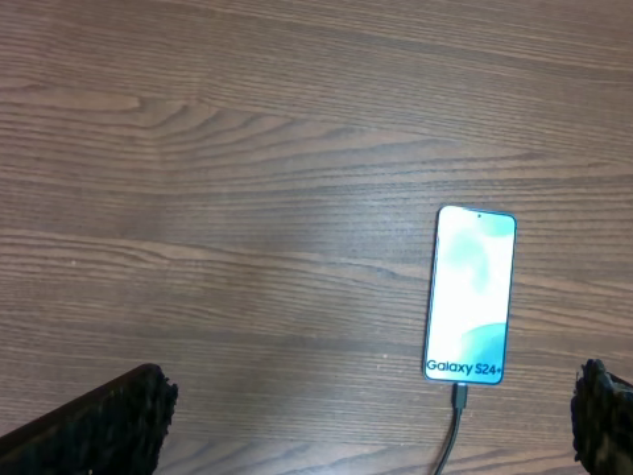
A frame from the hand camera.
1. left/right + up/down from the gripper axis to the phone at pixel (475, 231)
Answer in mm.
right 91 mm; down 98 mm
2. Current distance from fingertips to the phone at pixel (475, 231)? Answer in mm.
320 mm
